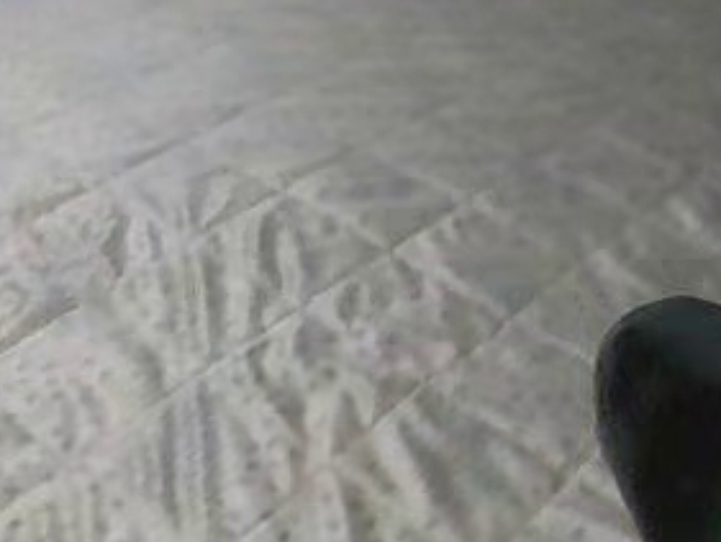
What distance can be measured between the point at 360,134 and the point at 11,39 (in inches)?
12.20

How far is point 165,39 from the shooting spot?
91.0cm

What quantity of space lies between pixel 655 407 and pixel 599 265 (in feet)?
2.231

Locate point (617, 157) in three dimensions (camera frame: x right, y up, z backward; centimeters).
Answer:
(20.5, 9.1, -88.8)

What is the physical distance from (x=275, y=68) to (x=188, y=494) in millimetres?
470

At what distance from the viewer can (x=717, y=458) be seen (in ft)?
0.283

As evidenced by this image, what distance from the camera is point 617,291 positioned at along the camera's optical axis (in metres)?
0.743

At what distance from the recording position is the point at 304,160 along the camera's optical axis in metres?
0.801

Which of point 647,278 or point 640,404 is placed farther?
point 647,278

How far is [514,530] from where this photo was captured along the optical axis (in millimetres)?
562

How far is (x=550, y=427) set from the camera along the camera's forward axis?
62.7cm

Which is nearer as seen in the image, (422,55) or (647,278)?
(647,278)

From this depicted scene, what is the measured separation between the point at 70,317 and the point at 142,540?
0.557 feet

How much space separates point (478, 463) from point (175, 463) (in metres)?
0.169

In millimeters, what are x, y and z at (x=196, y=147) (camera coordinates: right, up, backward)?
(-126, 94, -788)

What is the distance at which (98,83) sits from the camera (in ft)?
2.737

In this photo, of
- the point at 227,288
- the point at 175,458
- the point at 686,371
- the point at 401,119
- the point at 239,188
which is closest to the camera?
the point at 686,371

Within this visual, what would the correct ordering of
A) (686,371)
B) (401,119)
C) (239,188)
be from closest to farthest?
1. (686,371)
2. (239,188)
3. (401,119)

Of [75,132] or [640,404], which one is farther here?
[75,132]

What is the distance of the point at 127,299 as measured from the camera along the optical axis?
644 millimetres

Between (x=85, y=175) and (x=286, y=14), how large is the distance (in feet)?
1.086

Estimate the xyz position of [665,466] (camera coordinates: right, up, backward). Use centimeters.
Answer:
(2.6, -1.7, -9.5)

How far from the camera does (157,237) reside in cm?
69.7
